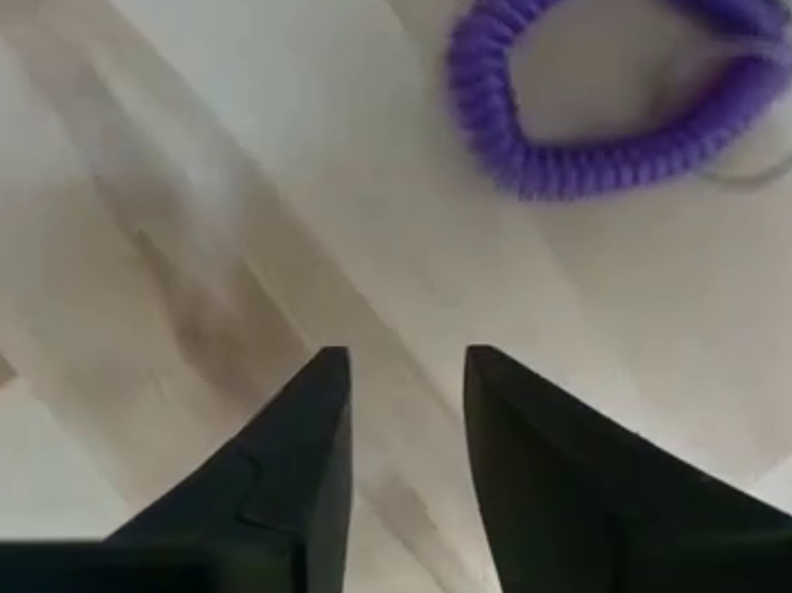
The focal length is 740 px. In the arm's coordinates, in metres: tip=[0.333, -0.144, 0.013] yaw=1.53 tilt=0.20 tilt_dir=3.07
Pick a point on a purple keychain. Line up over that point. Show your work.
Purple keychain: pixel (625, 59)
Going straight down, the gripper lands at: (410, 350)
Error right in the image ≈ 0.035 m
Error up in the image ≈ 0.049 m
Image right, in the arm's axes = (cos(yaw), sin(yaw)) = (cos(1.53), sin(1.53)) = (0.041, 0.999)
Image up, in the arm's axes = (-sin(yaw), cos(yaw)) = (-0.999, 0.041)
Move = error right · image right + error up · image up = 0.035 · (0.041, 0.999) + 0.049 · (-0.999, 0.041) = (-0.048, 0.037) m
Goal = tip + move = (0.333, -0.144) + (-0.048, 0.037) = (0.285, -0.107) m
Distance to move = √((-0.048)² + 0.037²) = 0.061 m
Lined up to begin with (within 0.02 m)? 0.061 ≥ 0.02, so no
